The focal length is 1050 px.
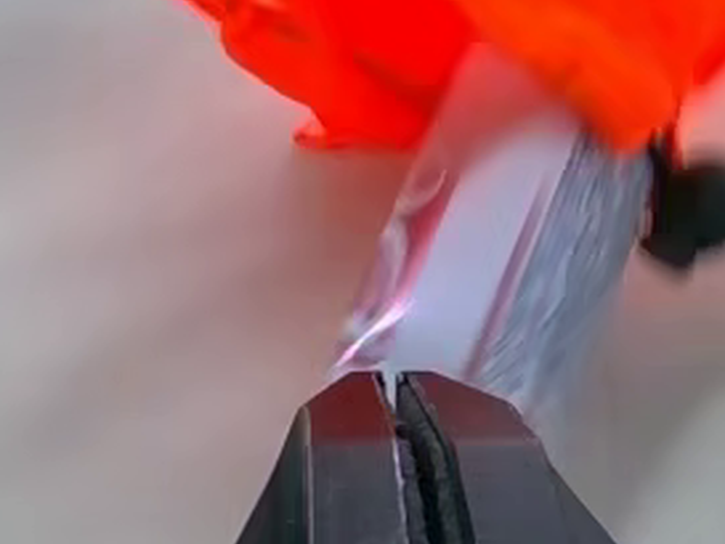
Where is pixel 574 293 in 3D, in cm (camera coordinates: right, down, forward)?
(2.9, 0.3, 14.7)

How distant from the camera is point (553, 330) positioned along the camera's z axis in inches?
5.71

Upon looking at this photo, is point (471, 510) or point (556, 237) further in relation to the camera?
point (556, 237)

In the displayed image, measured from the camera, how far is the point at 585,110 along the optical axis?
0.145 meters

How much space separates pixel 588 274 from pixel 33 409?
0.335 feet

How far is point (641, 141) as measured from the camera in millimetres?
149

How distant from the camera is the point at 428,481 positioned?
0.074 m

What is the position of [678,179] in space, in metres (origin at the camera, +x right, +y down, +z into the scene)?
(0.047, -0.014, 0.162)

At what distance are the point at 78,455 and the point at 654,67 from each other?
11.2 centimetres

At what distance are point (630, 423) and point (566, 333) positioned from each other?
1.40 inches

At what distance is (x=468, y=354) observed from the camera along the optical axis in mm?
132

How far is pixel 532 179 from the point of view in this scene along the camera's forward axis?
0.142 meters

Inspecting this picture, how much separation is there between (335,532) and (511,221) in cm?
7.8

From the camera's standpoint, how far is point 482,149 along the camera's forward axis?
0.145m

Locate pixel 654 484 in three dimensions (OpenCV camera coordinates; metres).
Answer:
(0.046, 0.034, 0.167)

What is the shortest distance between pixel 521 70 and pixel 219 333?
80 millimetres

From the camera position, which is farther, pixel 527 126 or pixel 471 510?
pixel 527 126

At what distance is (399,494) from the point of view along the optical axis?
0.233 feet

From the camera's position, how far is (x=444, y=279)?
0.134 meters
